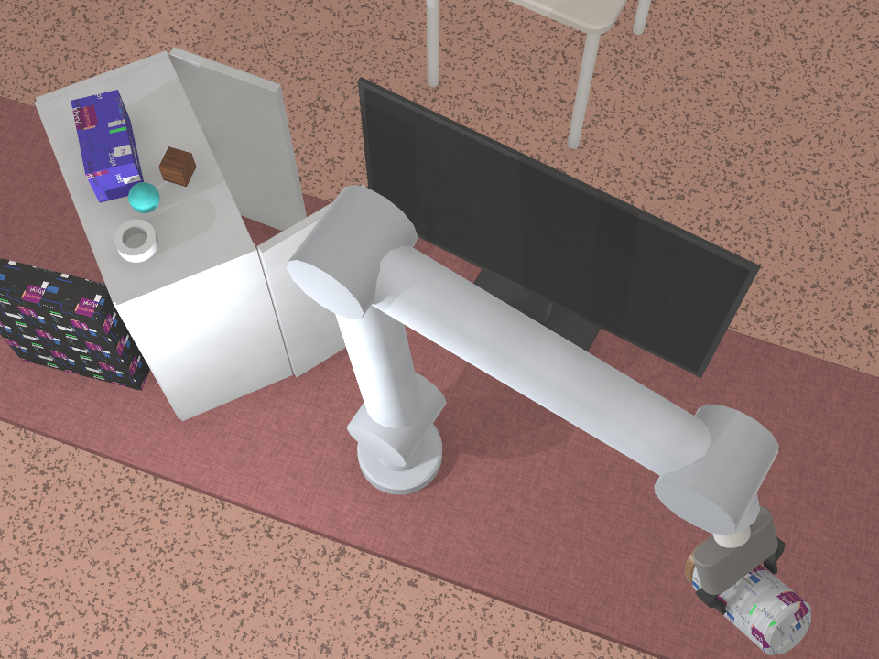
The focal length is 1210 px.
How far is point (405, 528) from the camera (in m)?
1.847
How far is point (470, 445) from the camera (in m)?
1.902
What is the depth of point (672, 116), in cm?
293.5
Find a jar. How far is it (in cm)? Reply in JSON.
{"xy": [762, 609], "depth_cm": 144.3}
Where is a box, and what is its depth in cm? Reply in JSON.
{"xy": [67, 325], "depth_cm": 174.3}
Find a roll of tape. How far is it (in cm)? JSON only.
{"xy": [133, 230], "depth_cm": 155.7}
